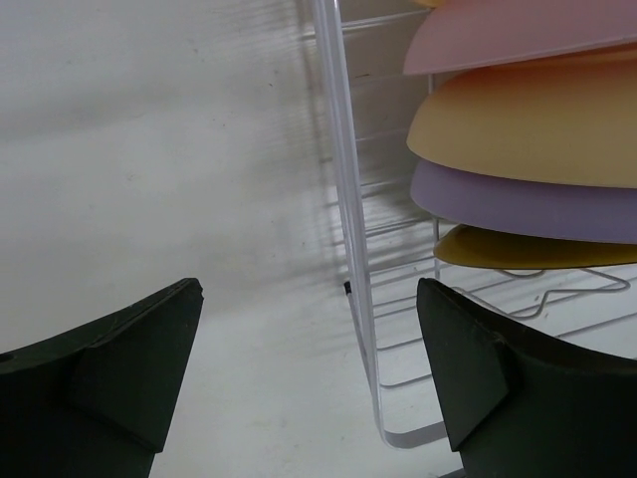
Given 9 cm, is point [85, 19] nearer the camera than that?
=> no
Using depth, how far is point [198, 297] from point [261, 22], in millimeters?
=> 155
